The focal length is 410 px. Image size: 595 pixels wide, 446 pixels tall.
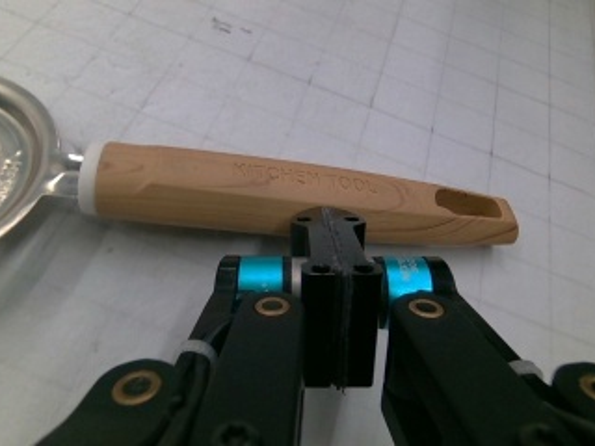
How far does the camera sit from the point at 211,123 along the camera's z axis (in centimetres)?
13.2

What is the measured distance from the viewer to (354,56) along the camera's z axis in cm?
16.0

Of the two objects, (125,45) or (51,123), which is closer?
(51,123)

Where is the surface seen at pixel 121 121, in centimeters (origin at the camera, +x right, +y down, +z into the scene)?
(-5.5, -3.2, 12.5)

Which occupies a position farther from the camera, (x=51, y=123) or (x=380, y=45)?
(x=380, y=45)

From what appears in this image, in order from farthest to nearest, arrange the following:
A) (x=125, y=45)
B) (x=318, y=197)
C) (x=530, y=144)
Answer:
(x=530, y=144), (x=125, y=45), (x=318, y=197)

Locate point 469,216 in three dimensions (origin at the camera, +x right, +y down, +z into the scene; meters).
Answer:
(0.044, -0.002, 0.104)

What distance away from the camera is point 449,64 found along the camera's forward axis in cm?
17.0

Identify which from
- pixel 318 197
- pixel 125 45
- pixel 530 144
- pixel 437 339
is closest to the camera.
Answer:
pixel 437 339

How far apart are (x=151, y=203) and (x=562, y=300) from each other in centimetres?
12.7

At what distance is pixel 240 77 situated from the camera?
0.14 metres

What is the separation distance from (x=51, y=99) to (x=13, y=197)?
4.3 cm

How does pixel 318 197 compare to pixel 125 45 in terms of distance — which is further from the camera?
pixel 125 45

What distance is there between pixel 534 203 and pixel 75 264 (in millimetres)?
149

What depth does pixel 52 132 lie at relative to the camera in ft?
0.35

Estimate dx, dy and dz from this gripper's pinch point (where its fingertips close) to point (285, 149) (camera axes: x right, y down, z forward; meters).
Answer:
(-0.010, -0.031, 0.019)

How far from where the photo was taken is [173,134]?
0.13 metres

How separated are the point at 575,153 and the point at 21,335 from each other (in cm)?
19.6

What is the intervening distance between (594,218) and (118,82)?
17.3 centimetres

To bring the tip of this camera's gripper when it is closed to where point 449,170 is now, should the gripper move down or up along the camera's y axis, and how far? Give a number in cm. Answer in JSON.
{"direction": "up", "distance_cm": 2.6}

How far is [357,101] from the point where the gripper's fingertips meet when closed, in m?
0.07

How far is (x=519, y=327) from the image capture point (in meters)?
0.12

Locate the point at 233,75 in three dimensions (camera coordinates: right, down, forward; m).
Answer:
(-0.023, -0.053, 0.143)

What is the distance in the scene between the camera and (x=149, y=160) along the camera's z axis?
98 mm

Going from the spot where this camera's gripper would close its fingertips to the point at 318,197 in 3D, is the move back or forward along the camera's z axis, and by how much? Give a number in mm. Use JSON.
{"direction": "back", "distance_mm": 19}

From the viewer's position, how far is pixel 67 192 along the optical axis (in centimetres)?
10.1

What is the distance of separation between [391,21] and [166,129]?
111mm
